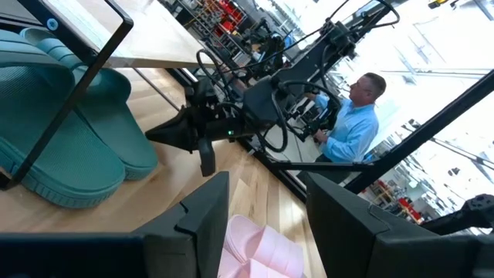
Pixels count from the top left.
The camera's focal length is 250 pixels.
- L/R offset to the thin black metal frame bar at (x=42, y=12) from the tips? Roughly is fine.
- About 15cm to the left.
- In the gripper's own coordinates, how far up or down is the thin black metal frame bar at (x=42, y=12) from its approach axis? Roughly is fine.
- 8cm up.
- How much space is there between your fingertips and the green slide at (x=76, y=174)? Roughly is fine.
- It measures 20cm.
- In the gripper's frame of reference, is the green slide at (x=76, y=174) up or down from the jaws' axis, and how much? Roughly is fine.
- It's 5cm down.
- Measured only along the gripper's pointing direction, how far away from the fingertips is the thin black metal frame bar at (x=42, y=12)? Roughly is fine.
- It's 8cm.
